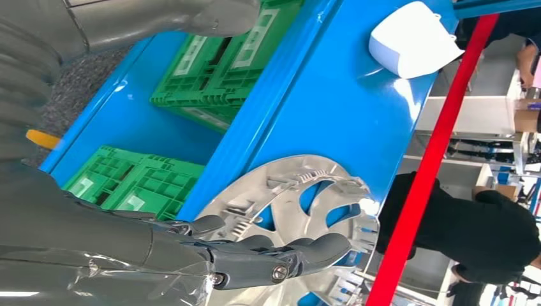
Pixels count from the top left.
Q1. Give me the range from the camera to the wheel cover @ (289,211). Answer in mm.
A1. around 250 millimetres

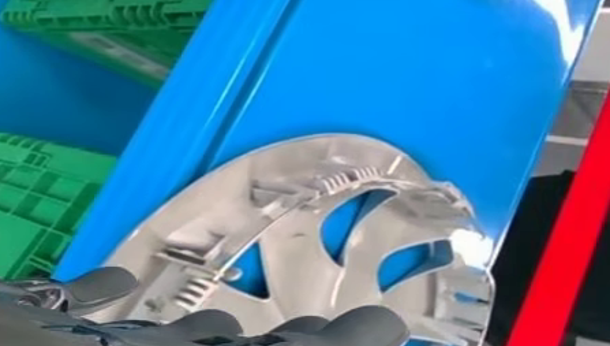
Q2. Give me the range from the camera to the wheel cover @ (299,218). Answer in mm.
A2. around 247 millimetres

